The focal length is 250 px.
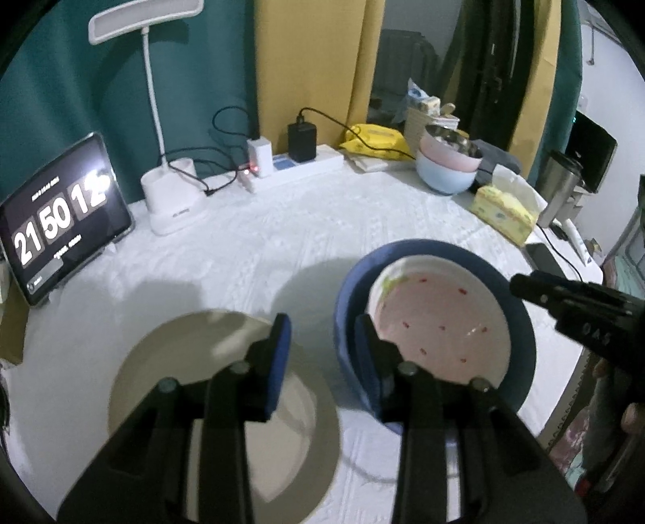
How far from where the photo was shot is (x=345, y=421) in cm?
17.6

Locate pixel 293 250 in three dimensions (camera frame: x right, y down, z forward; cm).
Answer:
(-3.4, -1.3, 30.6)

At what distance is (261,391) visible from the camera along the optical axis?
72mm

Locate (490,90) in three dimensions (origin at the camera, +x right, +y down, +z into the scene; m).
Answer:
(0.723, -0.720, 0.673)

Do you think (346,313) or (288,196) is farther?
(288,196)

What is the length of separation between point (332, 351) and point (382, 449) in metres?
0.104

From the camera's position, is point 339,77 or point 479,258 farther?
point 339,77

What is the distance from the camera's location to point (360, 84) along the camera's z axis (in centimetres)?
38.7

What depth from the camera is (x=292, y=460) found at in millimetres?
142

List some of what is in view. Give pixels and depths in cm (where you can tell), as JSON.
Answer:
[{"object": "desk lamp", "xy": [169, 193], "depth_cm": 31.8}, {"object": "power strip", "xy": [298, 169], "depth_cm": 40.9}, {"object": "tablet clock", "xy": [60, 225]}, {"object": "pink strawberry-pattern plate", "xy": [439, 318], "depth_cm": 19.4}, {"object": "beige plate", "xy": [169, 371], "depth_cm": 18.2}, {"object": "dark blue plate", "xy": [520, 306], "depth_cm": 15.9}]

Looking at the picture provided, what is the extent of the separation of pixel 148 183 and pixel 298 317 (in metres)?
0.297

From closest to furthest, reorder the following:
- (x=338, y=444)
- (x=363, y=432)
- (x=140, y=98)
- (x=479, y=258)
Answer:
(x=338, y=444) → (x=363, y=432) → (x=479, y=258) → (x=140, y=98)

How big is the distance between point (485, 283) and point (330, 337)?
0.508ft

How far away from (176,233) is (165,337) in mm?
184

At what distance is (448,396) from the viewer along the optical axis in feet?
0.219

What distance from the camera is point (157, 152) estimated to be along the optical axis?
12.42 inches

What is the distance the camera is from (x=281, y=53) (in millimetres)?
287

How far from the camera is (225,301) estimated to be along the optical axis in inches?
9.85
